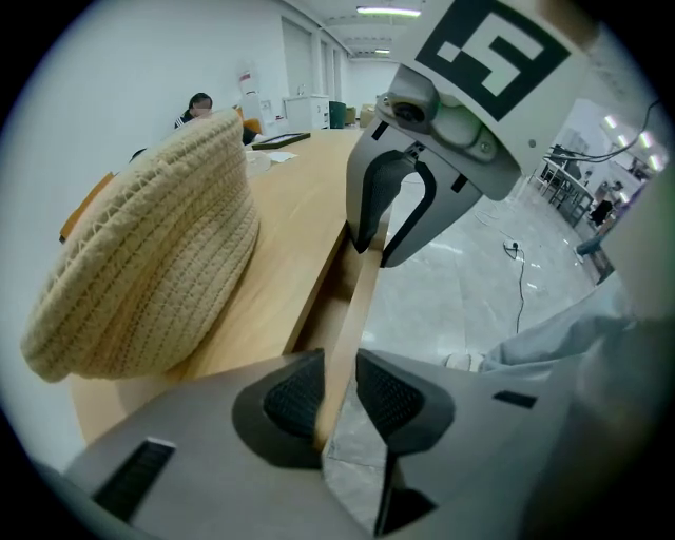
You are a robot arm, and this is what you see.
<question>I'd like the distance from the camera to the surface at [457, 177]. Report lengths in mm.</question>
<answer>79 mm</answer>
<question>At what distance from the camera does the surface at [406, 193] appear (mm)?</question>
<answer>1044 mm</answer>
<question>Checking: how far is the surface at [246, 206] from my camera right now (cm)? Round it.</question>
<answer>12 cm</answer>
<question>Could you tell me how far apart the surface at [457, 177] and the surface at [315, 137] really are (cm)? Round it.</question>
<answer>50 cm</answer>
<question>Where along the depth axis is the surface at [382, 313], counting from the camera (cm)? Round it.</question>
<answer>55 cm</answer>
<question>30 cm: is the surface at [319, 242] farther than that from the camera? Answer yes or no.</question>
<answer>No</answer>
